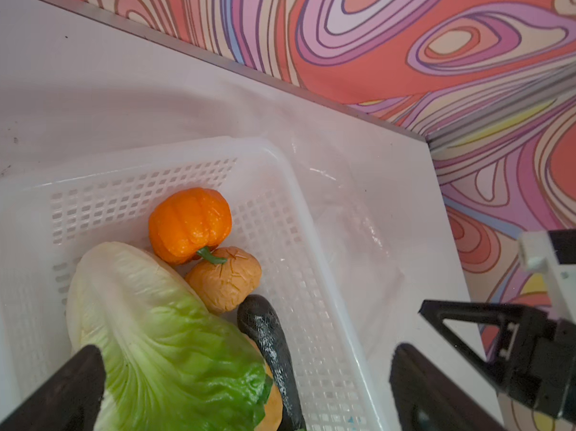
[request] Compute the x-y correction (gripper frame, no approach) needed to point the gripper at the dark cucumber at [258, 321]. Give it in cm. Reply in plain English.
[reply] The in-plane displacement from the gripper axis to the dark cucumber at [258, 321] amounts to 1.5 centimeters right and 17.6 centimeters down.
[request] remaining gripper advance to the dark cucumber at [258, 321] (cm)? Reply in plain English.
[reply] The along-axis distance from the fingertips to the dark cucumber at [258, 321] works out to 17.0 centimeters.
